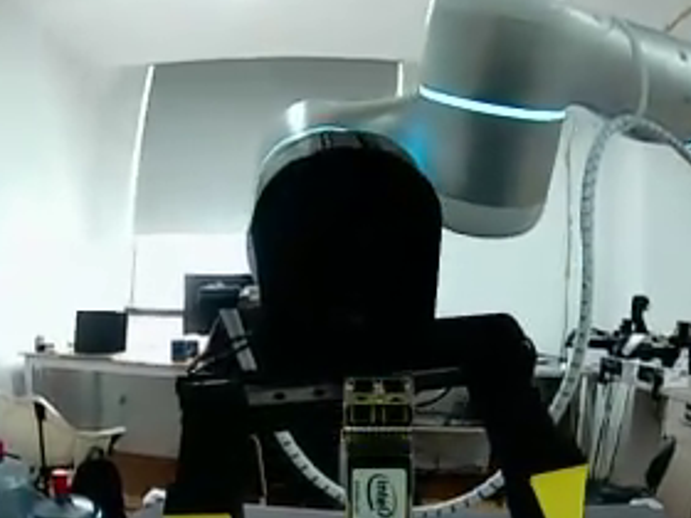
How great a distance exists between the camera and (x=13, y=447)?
168.6cm

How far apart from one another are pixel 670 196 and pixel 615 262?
0.603 metres

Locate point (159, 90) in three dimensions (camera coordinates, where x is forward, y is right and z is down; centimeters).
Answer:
(319.3, -123.5, -115.7)

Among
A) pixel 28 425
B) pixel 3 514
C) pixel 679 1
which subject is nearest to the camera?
pixel 3 514

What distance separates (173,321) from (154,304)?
0.180 metres

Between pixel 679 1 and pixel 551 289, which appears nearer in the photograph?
pixel 679 1

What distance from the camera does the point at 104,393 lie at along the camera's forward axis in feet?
9.991

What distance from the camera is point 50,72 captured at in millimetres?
2530

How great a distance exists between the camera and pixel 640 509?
557mm

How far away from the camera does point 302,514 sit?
0.581 metres

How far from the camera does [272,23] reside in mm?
2689

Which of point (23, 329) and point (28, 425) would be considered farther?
point (23, 329)

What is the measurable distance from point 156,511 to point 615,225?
299.9cm

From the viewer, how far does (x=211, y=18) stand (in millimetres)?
2620

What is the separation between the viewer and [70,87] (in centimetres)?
276.1

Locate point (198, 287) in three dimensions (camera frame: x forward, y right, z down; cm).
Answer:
(278.4, -80.8, 14.1)

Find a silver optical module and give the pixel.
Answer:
(376, 479)

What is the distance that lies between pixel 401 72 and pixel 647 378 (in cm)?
225.0
